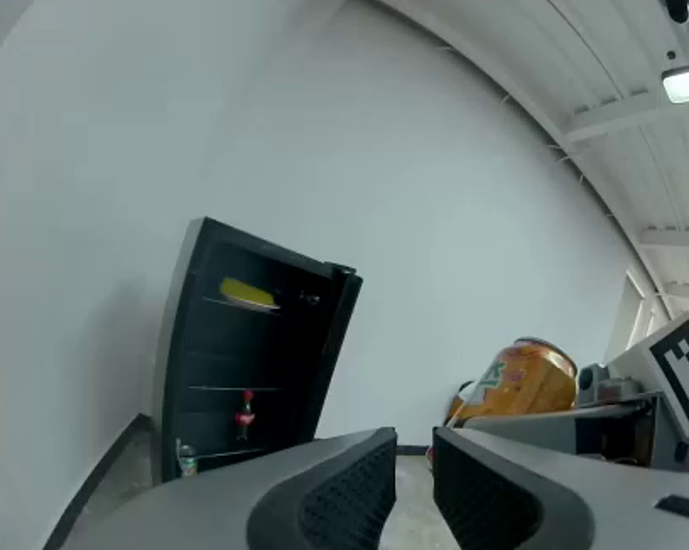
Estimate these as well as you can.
the fridge @ (x=252, y=356) z distance from camera: 3 feet
closest to lens, point (x=581, y=353) or point (x=407, y=370): point (x=407, y=370)
measured depth of point (x=590, y=285): 6 feet
point (x=590, y=285) distance from the fridge @ (x=252, y=356): 9 feet
point (x=247, y=358) distance to camera: 3 feet
3D dist point (x=355, y=498) to point (x=571, y=282): 8 feet
farther target (point (x=355, y=498), point (x=520, y=174)): point (x=520, y=174)
